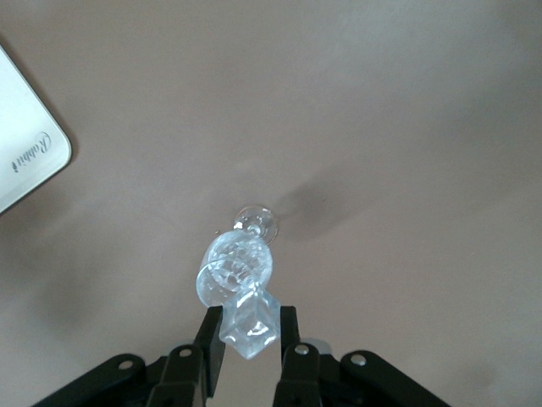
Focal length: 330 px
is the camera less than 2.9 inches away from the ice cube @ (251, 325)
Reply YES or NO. NO
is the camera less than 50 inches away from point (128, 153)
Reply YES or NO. YES
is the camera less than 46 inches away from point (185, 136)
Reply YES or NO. YES
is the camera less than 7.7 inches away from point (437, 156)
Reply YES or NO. NO
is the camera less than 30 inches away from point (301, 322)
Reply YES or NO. YES
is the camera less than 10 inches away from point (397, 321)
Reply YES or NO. NO
